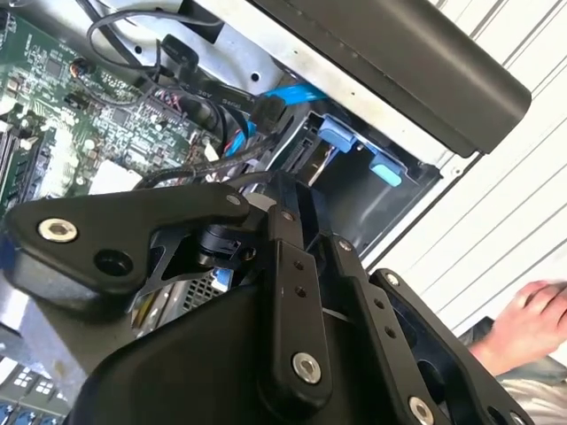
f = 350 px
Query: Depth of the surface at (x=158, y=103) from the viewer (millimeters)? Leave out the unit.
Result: 290
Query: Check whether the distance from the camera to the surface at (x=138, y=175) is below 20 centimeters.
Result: no
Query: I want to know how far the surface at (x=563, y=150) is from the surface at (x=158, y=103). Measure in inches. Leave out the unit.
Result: 14.5
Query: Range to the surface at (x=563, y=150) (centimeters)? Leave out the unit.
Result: 32.4
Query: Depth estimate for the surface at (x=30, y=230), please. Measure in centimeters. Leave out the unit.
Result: 6.7
